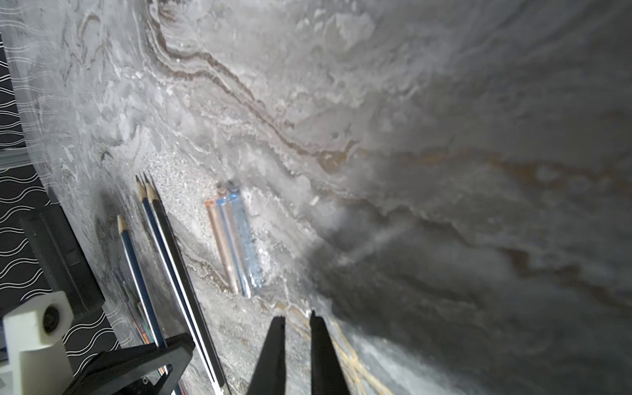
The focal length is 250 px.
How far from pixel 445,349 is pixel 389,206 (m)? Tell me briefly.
I'd say 0.043 metres.
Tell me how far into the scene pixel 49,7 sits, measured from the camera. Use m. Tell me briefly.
I'd estimate 0.188 metres.
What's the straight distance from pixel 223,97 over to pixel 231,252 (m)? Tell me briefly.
Around 0.066 metres, point to point.
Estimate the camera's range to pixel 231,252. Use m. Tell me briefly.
0.120 metres, roughly.
